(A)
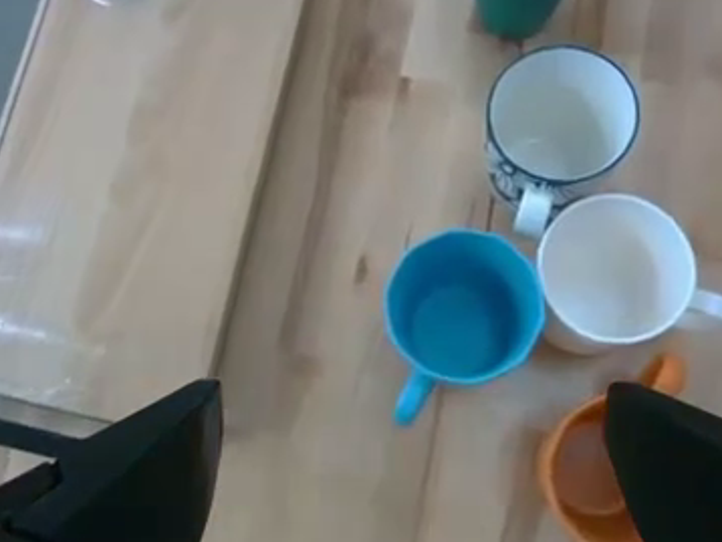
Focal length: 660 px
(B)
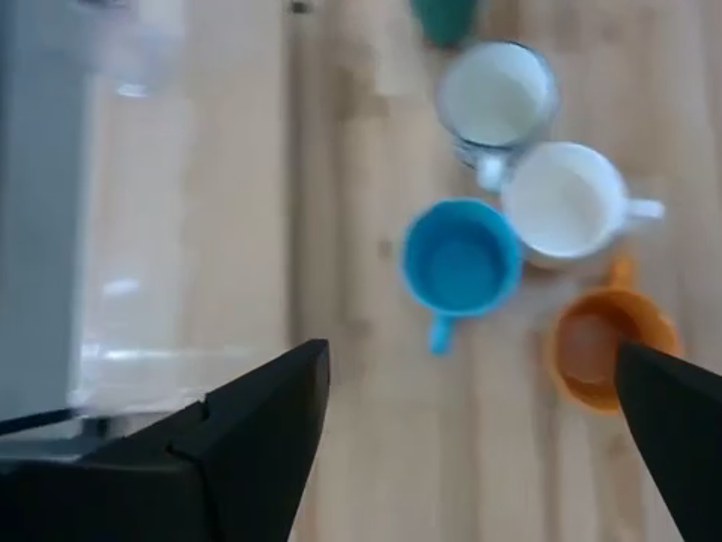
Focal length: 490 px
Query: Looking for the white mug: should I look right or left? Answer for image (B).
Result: right
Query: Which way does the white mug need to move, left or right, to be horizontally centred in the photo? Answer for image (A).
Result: left
